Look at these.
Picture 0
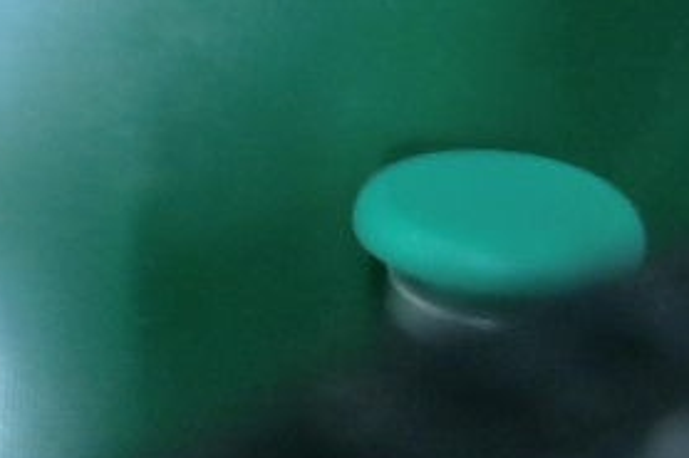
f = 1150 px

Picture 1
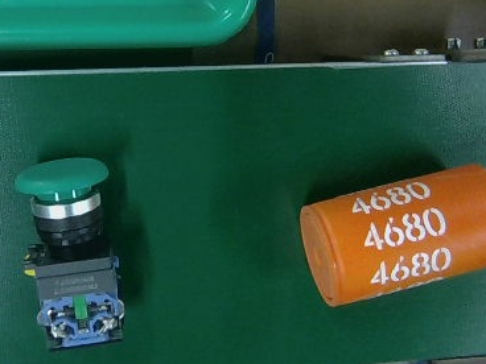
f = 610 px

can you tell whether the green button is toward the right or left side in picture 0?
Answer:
right
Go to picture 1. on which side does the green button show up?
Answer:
left
